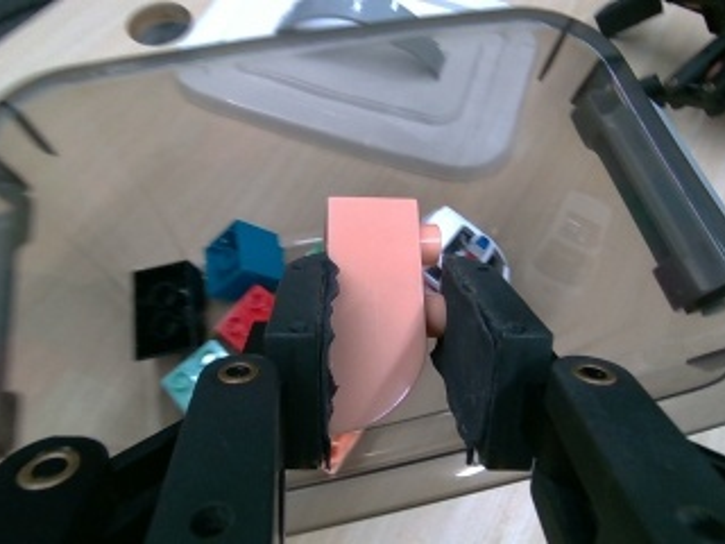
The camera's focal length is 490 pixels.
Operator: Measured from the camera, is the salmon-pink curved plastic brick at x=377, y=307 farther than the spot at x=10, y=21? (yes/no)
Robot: No
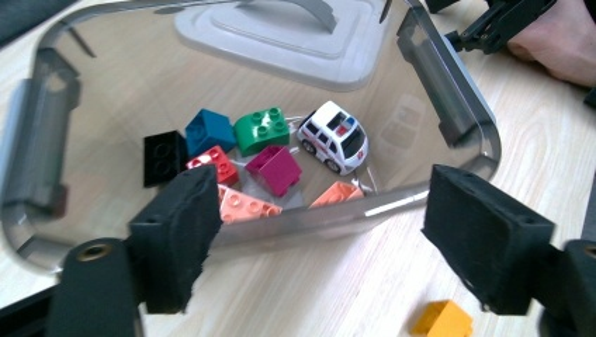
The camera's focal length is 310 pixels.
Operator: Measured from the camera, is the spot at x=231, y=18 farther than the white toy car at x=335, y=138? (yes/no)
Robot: Yes
